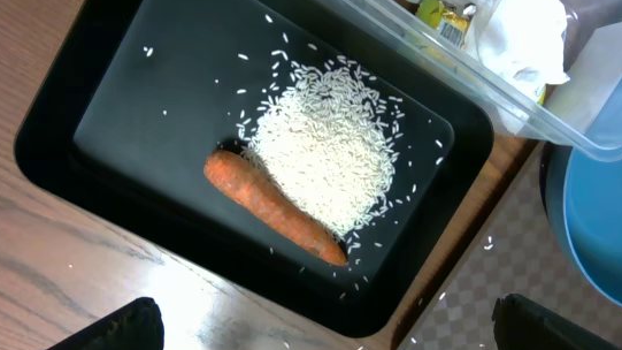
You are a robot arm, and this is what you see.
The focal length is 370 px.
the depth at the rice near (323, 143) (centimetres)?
Depth: 28.2 cm.

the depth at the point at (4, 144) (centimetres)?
Depth: 26.9 cm.

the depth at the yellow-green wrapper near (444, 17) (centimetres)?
Depth: 25.0 cm.

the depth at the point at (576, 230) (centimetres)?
Depth: 30.7 cm.

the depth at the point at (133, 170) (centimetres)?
Depth: 27.7 cm.

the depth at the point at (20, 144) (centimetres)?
Depth: 23.4 cm.

